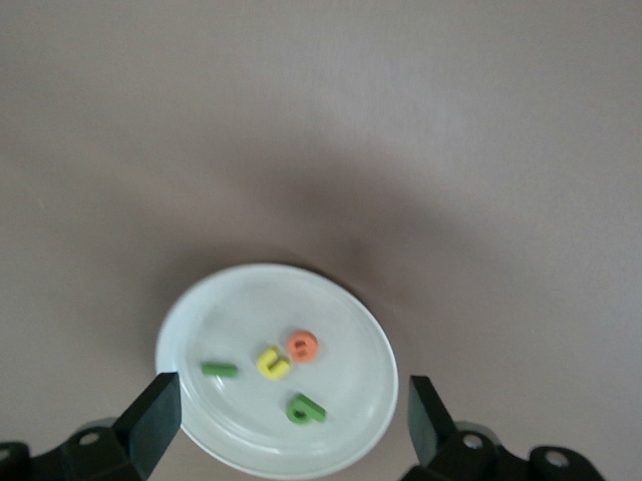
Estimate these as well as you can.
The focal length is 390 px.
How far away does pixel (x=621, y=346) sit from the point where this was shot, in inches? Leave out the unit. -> 12
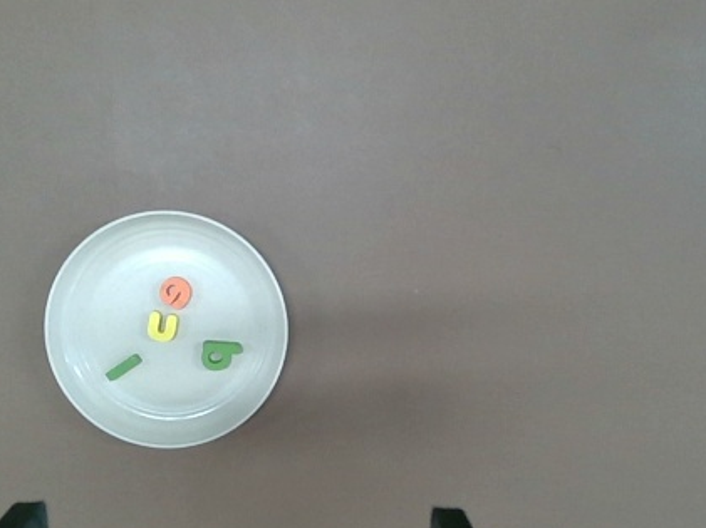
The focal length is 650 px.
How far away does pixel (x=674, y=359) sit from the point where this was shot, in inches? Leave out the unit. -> 24
